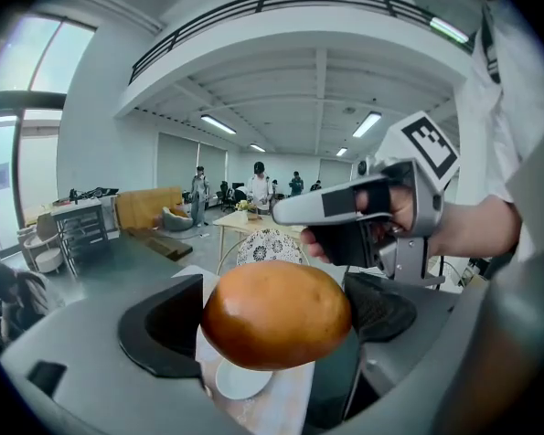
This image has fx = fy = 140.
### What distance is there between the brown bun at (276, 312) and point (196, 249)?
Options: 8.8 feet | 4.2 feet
8.8 feet

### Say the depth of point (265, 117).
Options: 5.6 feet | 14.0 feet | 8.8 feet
8.8 feet

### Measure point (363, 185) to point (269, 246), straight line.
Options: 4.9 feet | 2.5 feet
2.5 feet

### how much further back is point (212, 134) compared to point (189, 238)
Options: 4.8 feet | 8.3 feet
4.8 feet

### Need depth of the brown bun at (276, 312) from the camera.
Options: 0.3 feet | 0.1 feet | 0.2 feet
0.3 feet

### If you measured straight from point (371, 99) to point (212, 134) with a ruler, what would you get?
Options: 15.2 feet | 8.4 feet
15.2 feet

